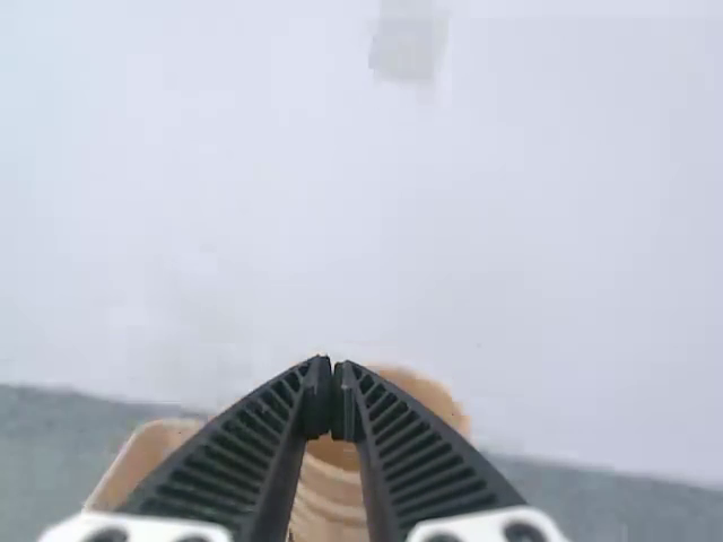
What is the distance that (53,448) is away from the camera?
0.425 meters

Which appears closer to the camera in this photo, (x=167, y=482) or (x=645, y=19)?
(x=167, y=482)

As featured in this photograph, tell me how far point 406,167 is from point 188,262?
8.93 inches

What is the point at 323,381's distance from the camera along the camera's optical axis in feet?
0.393

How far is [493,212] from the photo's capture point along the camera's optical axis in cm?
45.7

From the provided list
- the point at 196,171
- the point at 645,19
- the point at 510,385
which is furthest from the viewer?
the point at 510,385

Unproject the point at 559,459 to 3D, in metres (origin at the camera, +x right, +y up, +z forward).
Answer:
(0.180, -0.180, 0.492)

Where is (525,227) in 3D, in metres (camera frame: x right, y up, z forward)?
(0.138, 0.040, 0.459)

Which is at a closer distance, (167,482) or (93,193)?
(167,482)

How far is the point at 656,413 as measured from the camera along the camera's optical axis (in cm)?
51.1

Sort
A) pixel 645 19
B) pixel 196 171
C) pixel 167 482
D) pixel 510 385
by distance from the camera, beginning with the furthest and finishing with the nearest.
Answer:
pixel 510 385 > pixel 196 171 > pixel 645 19 > pixel 167 482

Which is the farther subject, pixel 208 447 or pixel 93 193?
pixel 93 193

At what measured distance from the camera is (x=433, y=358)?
0.507 metres

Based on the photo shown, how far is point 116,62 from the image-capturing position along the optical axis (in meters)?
0.435

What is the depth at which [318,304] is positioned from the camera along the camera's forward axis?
49.6 centimetres

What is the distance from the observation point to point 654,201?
1.461 ft

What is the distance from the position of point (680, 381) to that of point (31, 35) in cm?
67.1

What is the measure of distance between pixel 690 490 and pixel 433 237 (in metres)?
0.335

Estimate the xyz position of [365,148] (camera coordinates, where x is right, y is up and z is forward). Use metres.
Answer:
(-0.007, 0.108, 0.445)

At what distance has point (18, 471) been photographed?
39.7 centimetres

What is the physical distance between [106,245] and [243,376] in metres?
0.184

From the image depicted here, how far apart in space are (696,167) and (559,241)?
125mm

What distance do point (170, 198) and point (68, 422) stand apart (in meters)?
0.220
